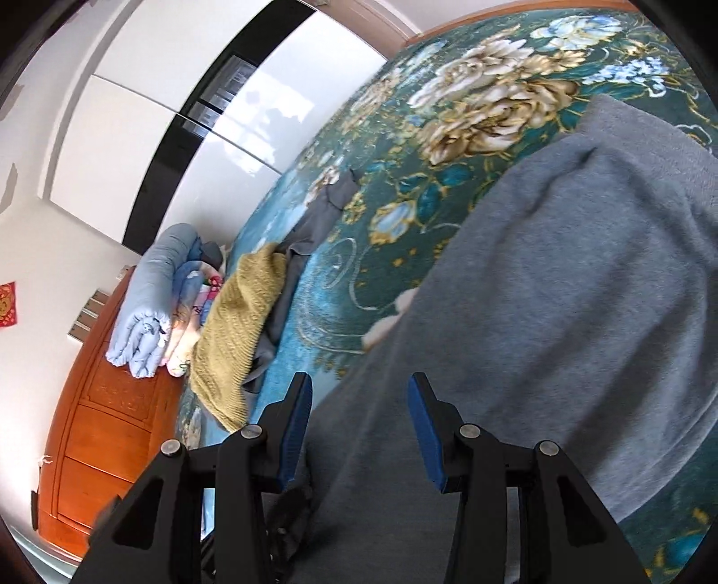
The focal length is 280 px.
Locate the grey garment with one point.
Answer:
(561,315)

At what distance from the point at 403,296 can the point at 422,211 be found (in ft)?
0.327

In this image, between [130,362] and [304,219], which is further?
[130,362]

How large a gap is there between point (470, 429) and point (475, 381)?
0.065 meters

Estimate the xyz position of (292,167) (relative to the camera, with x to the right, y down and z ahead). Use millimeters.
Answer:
(-315, -687, 1191)

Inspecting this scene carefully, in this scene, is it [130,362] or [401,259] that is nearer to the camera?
[401,259]

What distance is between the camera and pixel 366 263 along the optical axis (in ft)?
1.052

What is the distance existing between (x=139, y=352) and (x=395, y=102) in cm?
128.8

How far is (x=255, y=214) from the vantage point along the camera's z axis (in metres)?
1.353

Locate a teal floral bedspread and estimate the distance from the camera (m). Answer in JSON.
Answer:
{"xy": [404, 180], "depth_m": 0.333}

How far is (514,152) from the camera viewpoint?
198mm

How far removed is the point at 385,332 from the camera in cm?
24.5

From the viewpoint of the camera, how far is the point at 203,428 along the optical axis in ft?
2.055

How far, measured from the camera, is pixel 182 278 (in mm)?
1075

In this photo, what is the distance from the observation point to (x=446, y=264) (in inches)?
6.68

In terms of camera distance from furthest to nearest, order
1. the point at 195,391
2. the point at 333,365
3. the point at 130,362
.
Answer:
the point at 130,362 → the point at 195,391 → the point at 333,365

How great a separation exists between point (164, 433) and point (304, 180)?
117.1cm

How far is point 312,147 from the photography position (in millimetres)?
1034

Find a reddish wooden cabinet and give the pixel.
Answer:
(103, 427)

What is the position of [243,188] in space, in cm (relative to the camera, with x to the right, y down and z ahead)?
(-72.4, -76.8, 153.0)
